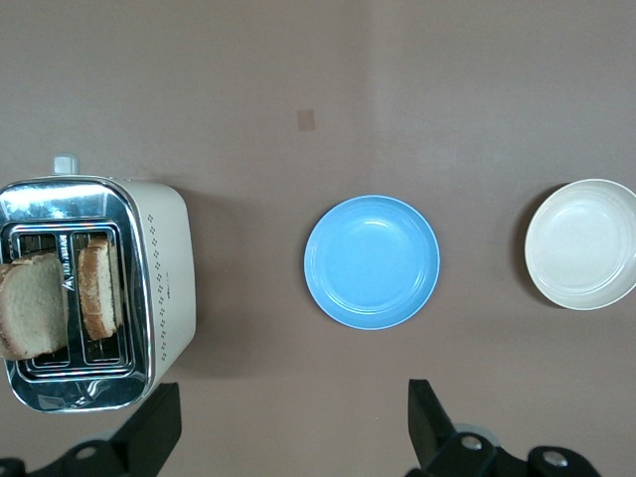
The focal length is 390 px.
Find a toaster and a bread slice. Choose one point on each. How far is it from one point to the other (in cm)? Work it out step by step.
Toaster: at (65, 209), depth: about 38.0 cm
Bread slice: at (34, 305), depth: about 37.9 cm
Difference in the image plane: about 10.0 cm
Depth difference = 38.0 - 37.9 = 0.1 cm
Distance = sqrt(difference in the image plane^2 + depth difference^2) = sqrt(10.0^2 + 0.1^2) = 10.0 cm
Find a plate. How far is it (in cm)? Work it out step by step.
Pixel: (372, 252)
Edges: (304, 262), (439, 262)
Size in pixels = 439 - 304 = 135 px
Physical size: about 19.9 cm
Depth = focal length * physical size / size in pixels = 390 * 19.9 / 135 = 57.5 cm
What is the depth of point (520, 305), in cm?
59.9
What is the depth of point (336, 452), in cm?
61.5
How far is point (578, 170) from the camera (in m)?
0.58
